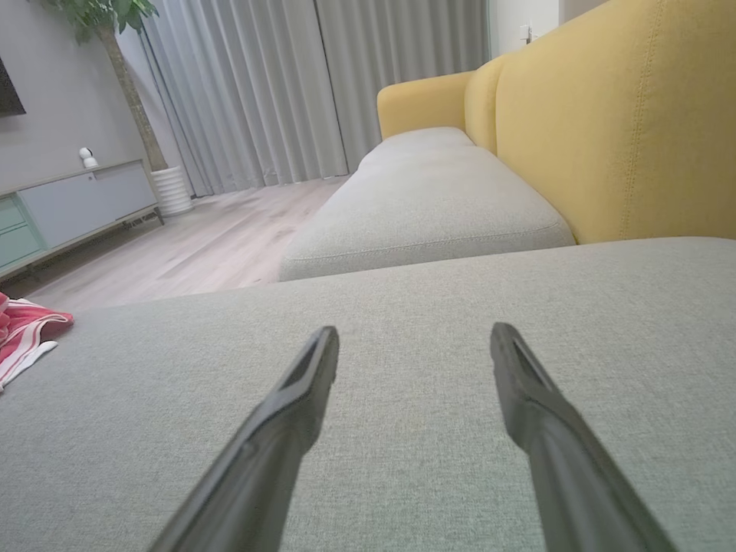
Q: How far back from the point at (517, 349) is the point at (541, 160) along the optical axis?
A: By about 797 millimeters.
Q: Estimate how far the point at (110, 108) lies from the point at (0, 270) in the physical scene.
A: 1818 millimeters or so.
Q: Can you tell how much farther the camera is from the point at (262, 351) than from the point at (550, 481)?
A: Depth difference is 270 millimeters.
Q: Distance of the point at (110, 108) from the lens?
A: I'd say 3241 millimeters.
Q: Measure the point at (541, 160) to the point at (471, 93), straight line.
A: It's about 1548 millimeters.
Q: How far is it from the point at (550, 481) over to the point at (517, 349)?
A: Estimated: 34 millimeters.
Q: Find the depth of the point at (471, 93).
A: 2215 millimeters, roughly.
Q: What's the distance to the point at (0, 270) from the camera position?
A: Roughly 1976 millimeters from the viewpoint.
